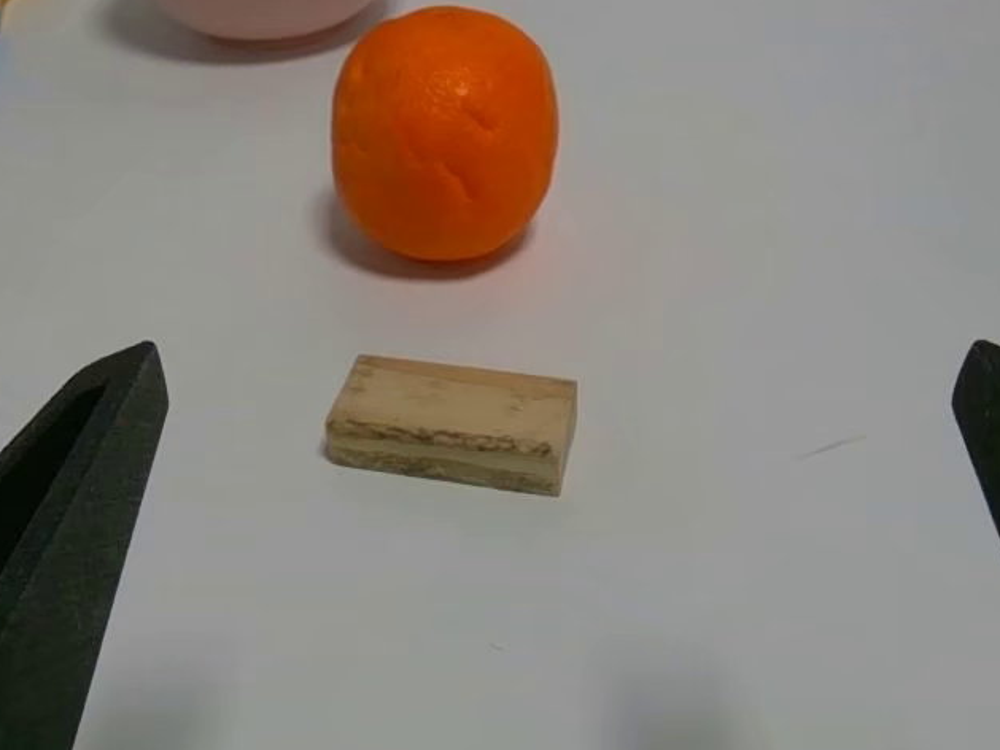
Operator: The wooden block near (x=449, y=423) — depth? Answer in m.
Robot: 0.27 meters
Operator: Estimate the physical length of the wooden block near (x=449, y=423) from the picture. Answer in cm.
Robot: 6 centimeters
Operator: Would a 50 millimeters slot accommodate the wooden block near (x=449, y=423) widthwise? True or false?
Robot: true
